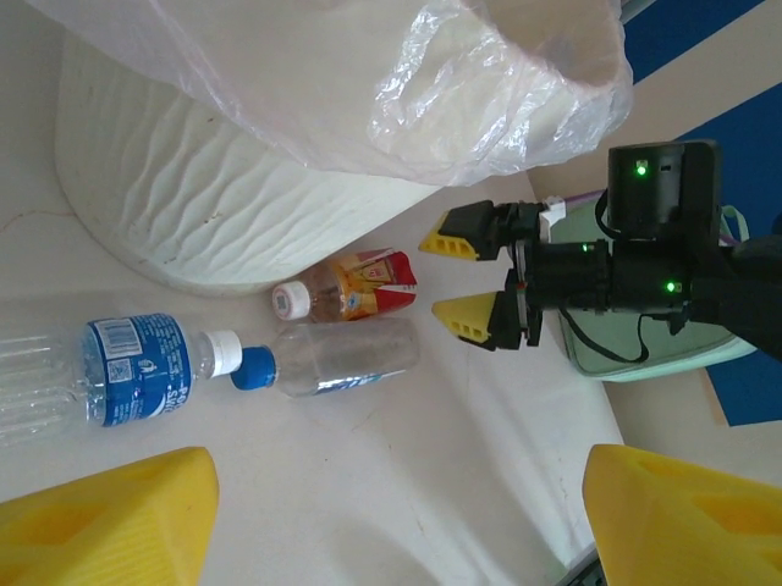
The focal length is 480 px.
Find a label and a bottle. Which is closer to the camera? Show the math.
Label: pixel (142, 348), depth ≈ 27.3 cm
Bottle: pixel (315, 359), depth ≈ 36.1 cm
Compare the depths: 27.3 < 36.1
Closer to the camera: label
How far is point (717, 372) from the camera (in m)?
0.67
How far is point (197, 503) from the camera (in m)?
0.09
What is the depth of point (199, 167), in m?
0.23
